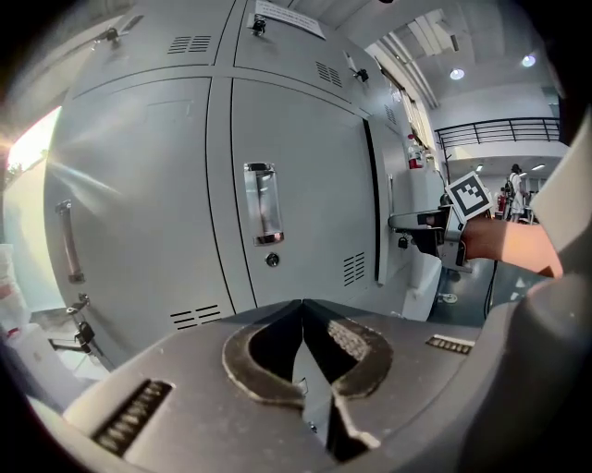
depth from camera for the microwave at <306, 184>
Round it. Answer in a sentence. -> I don't see the microwave anywhere in the frame.
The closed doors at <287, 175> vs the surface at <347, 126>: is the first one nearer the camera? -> yes
